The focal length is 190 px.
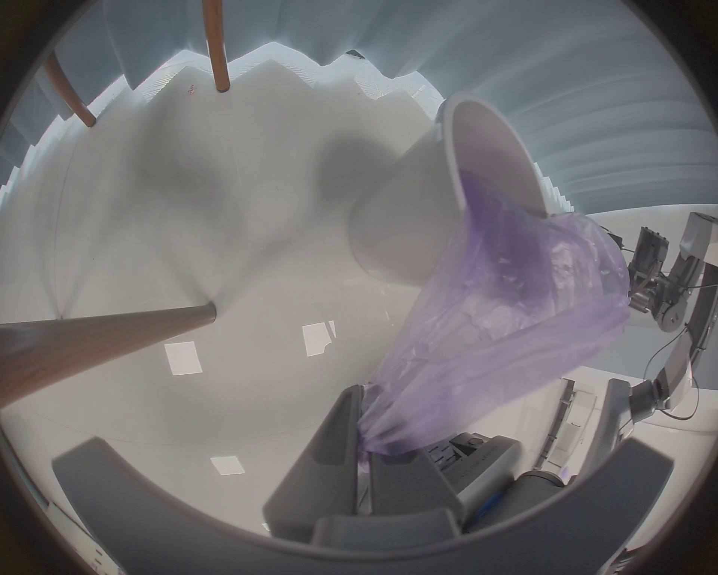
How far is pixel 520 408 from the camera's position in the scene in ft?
2.333

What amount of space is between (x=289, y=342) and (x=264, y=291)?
91mm

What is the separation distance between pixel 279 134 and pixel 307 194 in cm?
13.3

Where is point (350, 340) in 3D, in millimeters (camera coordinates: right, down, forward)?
(-13, 97, 345)

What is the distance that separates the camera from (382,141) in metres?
0.366

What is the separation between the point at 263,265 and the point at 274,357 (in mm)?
148

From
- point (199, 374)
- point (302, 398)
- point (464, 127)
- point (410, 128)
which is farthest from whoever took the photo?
point (410, 128)

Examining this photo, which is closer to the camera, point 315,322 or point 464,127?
point 464,127

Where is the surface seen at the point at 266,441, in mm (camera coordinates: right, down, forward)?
(-170, 287, 280)

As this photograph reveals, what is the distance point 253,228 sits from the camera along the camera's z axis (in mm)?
273

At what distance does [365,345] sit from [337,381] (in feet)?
0.280

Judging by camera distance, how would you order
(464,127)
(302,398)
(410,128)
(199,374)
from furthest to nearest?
(410,128) → (302,398) → (199,374) → (464,127)

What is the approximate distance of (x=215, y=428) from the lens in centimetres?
24.3

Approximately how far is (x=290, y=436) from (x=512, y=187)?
0.527 metres

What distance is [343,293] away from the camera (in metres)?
0.335

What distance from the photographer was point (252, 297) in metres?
0.277

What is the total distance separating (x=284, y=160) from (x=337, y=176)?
3.90 inches

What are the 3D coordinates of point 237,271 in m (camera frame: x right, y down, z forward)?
(-0.184, -0.023, 0.266)

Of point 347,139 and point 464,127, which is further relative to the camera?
point 347,139

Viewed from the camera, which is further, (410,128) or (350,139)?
(410,128)

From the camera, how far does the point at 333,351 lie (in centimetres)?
33.2

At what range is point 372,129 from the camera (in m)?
0.355

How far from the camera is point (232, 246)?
260 mm
